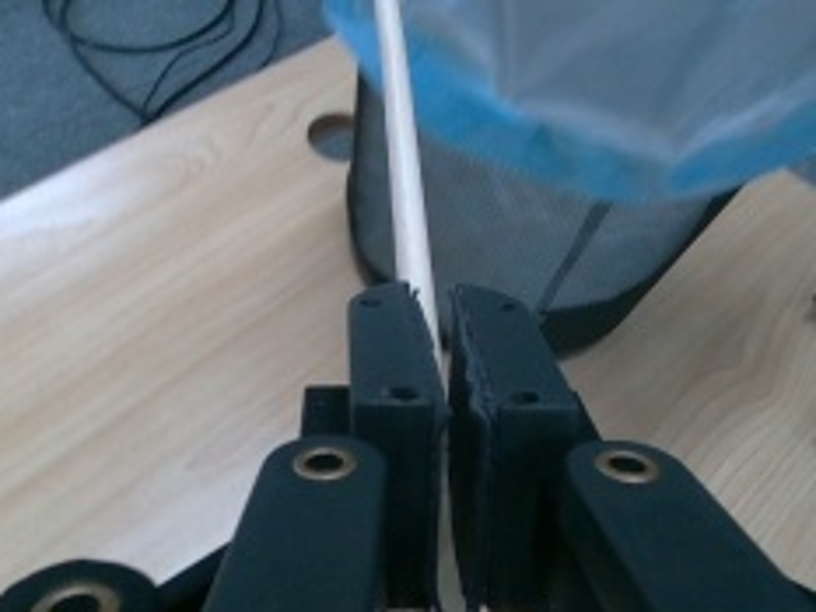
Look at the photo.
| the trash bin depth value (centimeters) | 36.8 |
